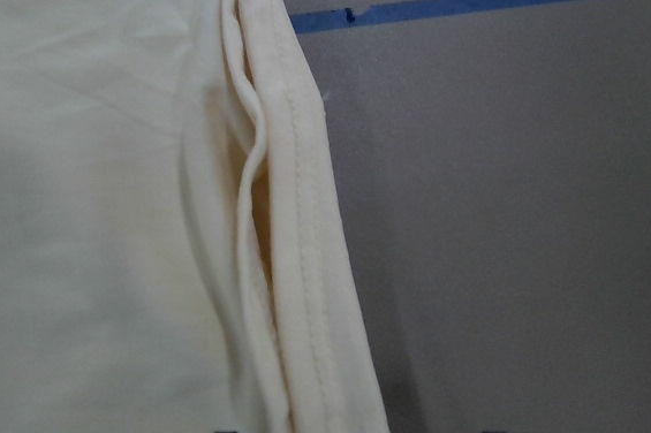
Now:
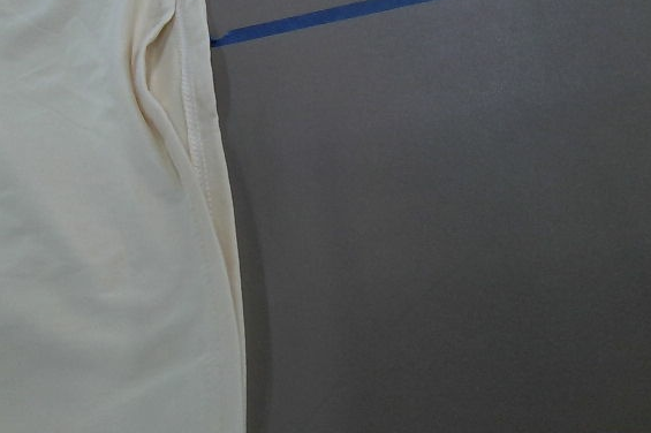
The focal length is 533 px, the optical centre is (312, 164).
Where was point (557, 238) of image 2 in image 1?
out of view
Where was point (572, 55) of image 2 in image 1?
out of view
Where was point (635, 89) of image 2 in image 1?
out of view
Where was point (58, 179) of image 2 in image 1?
[142, 217]
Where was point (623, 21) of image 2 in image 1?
out of view
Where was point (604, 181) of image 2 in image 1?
out of view
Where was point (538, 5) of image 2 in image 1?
out of view
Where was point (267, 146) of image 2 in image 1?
[467, 176]
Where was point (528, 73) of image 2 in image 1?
out of view
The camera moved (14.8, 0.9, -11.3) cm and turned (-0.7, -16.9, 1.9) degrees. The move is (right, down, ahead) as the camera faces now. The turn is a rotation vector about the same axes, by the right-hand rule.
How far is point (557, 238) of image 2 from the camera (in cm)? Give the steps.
Match in image 1: out of view, so can't triangulate
Estimated depth ≈ 25.1 cm
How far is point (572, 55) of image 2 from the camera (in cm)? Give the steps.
Match in image 1: out of view, so can't triangulate
Estimated depth ≈ 27.9 cm
